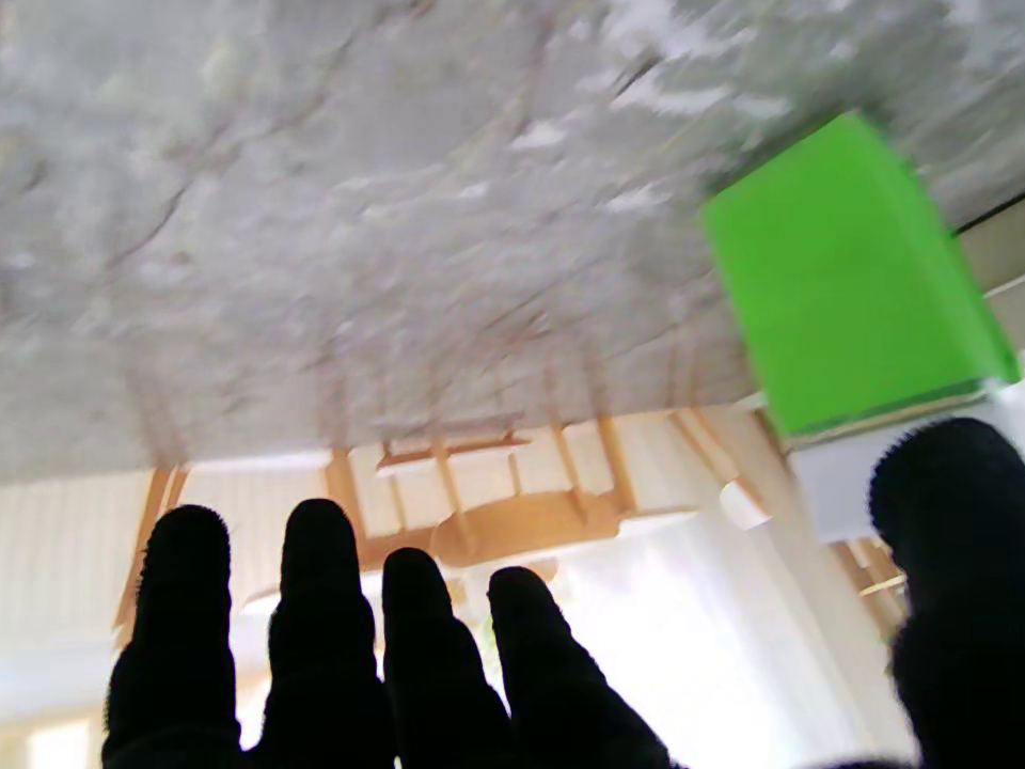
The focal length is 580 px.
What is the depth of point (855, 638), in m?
0.54
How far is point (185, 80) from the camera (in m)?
0.14
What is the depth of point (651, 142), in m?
0.19
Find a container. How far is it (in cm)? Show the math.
Position in the image: (851, 277)
Endpoints: (796, 143), (906, 416)
Size in pixels = sqrt((906 - 796)**2 + (416 - 143)**2) = 294 px
Actual size ~ 9.4 cm
Distance = focal length * actual size / size in pixels = 580 * 9.4 / 294 = 18.5 cm
